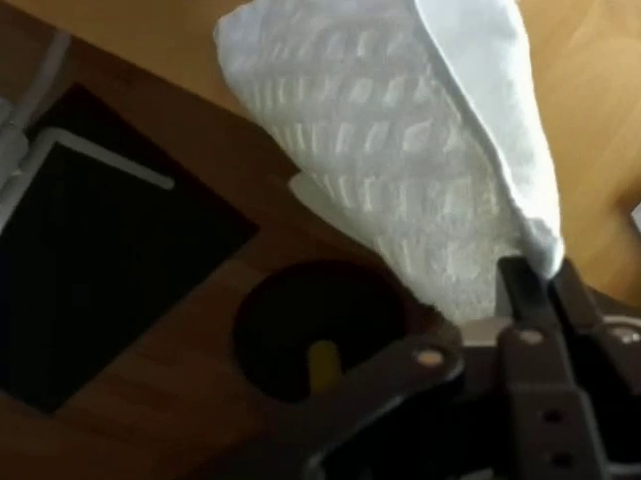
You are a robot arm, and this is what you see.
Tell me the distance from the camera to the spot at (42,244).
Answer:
1.36 meters.
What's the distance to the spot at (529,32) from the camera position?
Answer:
0.45 meters.
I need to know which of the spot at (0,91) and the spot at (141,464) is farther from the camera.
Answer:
The spot at (141,464).
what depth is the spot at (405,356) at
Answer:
0.12 meters.
